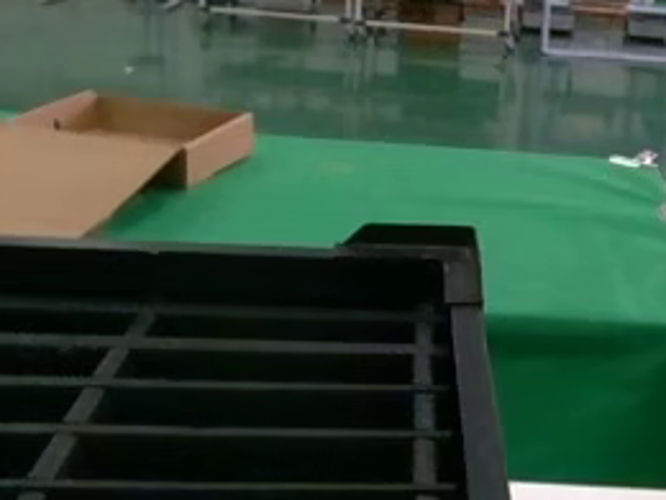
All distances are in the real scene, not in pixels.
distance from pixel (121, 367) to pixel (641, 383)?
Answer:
57 cm
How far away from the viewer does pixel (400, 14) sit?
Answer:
637 cm
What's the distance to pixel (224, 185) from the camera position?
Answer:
124 cm
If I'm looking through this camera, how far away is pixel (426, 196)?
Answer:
123 cm
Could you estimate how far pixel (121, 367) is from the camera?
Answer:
47 cm
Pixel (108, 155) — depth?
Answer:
122 cm
